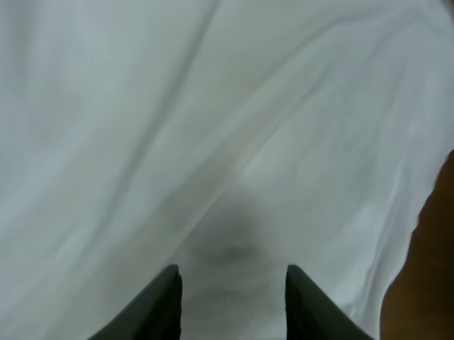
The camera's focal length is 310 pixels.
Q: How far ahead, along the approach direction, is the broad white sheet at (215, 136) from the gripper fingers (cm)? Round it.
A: 15
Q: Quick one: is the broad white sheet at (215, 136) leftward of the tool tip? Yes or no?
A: yes
